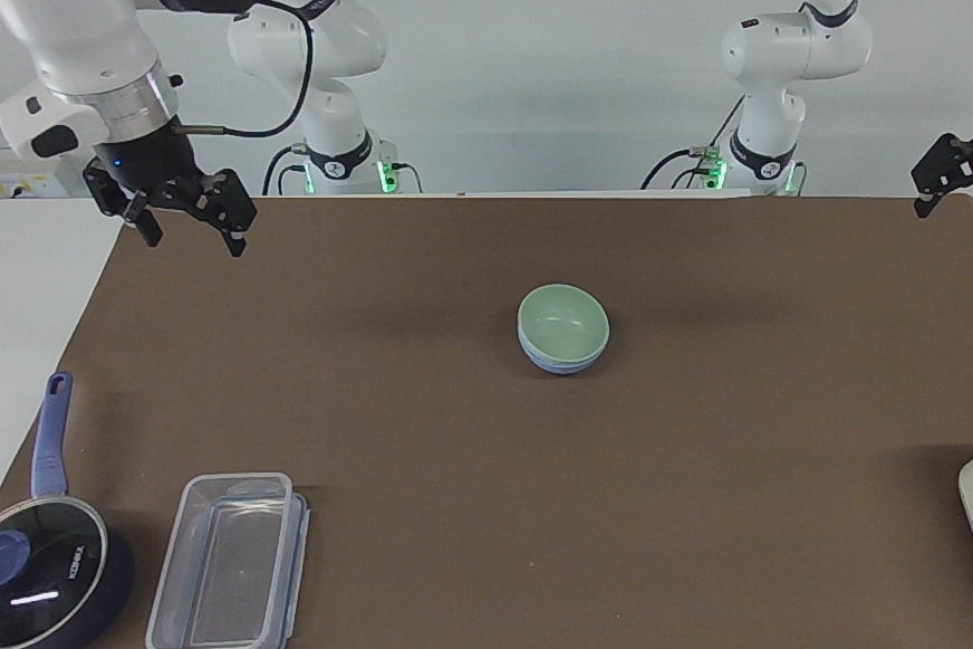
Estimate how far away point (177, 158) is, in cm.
61.2
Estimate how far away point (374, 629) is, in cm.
82.0
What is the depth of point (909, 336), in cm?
108.3
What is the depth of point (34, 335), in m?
1.052
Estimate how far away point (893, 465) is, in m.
0.952
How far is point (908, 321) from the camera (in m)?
1.101
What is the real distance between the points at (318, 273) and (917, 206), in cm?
88.0
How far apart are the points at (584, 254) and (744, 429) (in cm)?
39.8
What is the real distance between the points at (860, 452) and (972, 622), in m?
0.237
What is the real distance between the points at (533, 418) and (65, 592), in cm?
58.8
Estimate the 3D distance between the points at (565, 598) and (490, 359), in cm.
36.6
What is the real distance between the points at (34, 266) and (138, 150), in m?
0.751
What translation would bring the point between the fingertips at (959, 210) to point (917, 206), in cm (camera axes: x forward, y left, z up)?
-2.0, 5.6, 0.1
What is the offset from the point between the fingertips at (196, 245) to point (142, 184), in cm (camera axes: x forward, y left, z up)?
-12.0, -1.4, 3.9
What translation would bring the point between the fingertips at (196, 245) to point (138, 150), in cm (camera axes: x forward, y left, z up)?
-14.7, -2.7, 6.2
